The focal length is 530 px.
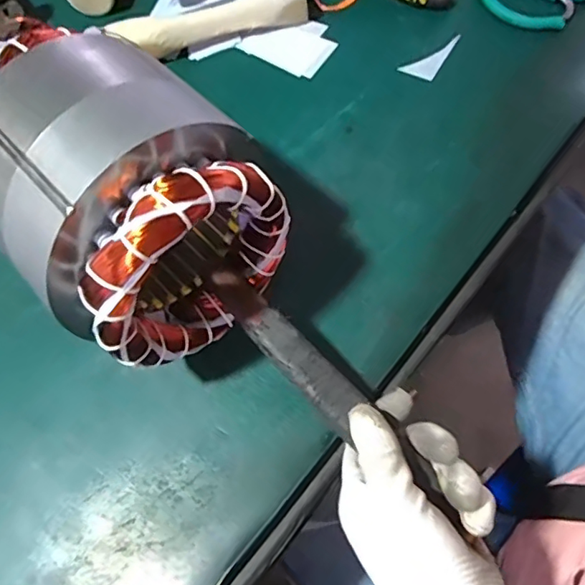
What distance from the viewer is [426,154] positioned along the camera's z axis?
434 mm

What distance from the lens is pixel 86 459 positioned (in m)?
0.359

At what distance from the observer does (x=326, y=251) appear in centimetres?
40.3

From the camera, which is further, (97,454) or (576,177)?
(576,177)

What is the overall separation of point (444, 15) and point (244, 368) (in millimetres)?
361

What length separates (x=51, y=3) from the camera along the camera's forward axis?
57.5cm

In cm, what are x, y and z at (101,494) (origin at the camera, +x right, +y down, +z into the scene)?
(-12.8, 13.5, 34.6)

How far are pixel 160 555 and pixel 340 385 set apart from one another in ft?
0.517

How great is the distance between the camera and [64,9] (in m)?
0.566

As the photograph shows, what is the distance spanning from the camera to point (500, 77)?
0.460m

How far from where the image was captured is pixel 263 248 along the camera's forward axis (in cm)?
34.9

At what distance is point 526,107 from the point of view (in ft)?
1.449

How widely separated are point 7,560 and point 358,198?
0.351 m

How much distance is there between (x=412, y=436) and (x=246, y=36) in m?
0.394

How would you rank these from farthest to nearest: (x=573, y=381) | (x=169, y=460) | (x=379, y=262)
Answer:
(x=573, y=381)
(x=379, y=262)
(x=169, y=460)

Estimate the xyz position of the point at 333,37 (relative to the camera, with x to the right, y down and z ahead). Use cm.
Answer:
(3.6, -22.8, 49.4)

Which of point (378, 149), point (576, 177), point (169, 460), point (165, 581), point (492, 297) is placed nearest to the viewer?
point (165, 581)

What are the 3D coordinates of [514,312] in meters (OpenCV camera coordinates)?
(0.258, 0.024, 0.617)

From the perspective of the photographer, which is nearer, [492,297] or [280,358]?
[280,358]

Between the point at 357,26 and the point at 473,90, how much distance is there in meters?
0.125

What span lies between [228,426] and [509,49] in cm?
39.3

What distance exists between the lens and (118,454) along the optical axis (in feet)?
1.179

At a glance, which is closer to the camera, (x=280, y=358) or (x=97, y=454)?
(x=280, y=358)
